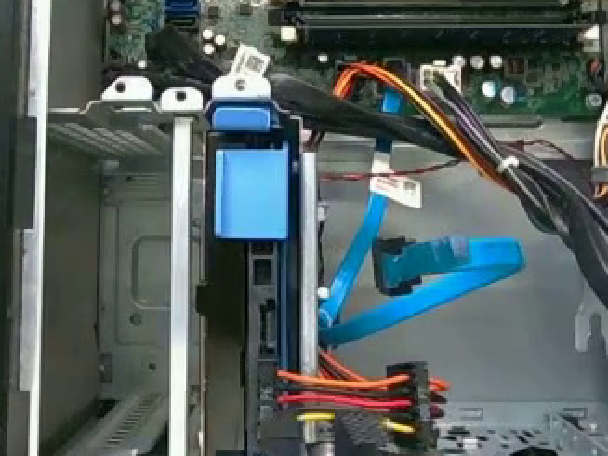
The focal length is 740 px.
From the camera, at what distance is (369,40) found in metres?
0.343

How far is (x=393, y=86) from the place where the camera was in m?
0.317

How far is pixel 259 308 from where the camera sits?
222 mm

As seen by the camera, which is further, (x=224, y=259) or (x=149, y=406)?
(x=149, y=406)

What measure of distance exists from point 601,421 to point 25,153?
30.1 cm

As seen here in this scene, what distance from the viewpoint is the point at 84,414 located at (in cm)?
32.8

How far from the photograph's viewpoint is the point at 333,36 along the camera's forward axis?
0.338 meters

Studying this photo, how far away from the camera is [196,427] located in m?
0.223

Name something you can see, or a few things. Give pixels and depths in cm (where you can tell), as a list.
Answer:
- metal drive cage [181, 311]: 22.0 cm
- blue data cable [437, 295]
- disk [246, 265]: 22.3 cm

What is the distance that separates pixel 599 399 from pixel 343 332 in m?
0.174

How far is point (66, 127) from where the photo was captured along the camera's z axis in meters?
0.259

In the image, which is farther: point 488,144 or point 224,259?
point 488,144

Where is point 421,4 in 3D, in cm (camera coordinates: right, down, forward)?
(5.6, -10.8, 35.0)

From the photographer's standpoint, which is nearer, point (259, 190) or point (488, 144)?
point (259, 190)

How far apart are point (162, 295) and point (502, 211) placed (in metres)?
0.176

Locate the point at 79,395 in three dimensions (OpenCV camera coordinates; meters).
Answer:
(-0.097, 0.071, 0.319)

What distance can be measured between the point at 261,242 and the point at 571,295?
0.215 meters

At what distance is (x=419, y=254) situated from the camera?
26.9 cm
